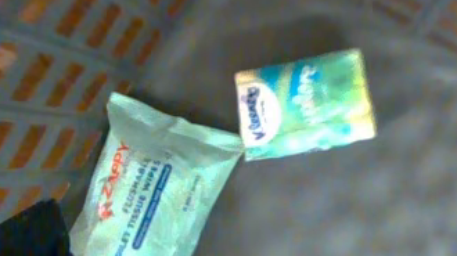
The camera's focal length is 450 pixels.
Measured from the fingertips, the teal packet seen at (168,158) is 7.0 inches away.
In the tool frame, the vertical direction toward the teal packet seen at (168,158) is down.
